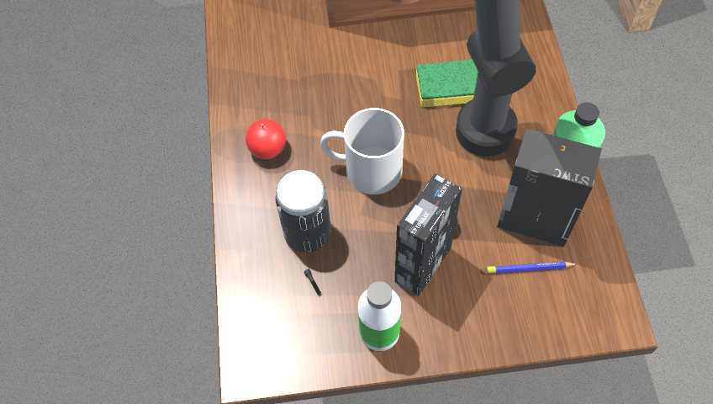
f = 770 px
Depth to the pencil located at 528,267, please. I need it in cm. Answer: 106.2
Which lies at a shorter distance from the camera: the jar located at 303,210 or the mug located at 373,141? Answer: jar
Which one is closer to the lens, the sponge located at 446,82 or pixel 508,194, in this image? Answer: pixel 508,194
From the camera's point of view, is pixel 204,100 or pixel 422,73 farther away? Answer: pixel 204,100
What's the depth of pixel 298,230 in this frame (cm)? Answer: 102.7
